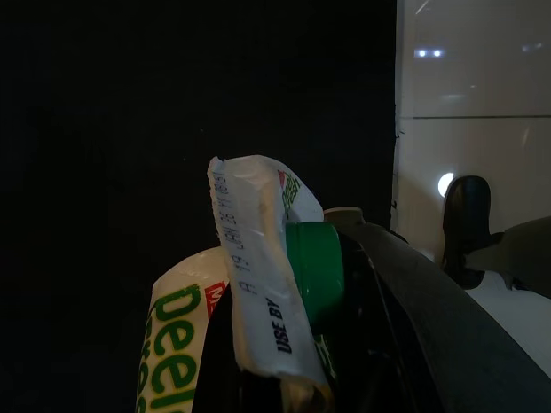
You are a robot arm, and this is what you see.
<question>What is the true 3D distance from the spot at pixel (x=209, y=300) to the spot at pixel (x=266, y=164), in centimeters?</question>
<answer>It's about 5.2 centimeters.</answer>
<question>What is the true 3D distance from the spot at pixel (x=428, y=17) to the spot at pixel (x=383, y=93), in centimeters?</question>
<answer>It's about 15.8 centimeters.</answer>
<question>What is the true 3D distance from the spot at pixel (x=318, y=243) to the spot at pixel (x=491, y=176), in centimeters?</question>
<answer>It's about 63.0 centimeters.</answer>
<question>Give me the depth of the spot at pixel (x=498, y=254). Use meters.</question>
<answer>0.482 meters or so.</answer>
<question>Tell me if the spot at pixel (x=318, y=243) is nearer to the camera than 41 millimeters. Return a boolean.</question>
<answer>False</answer>
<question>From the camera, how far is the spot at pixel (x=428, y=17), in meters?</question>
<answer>Roughly 0.575 meters.</answer>
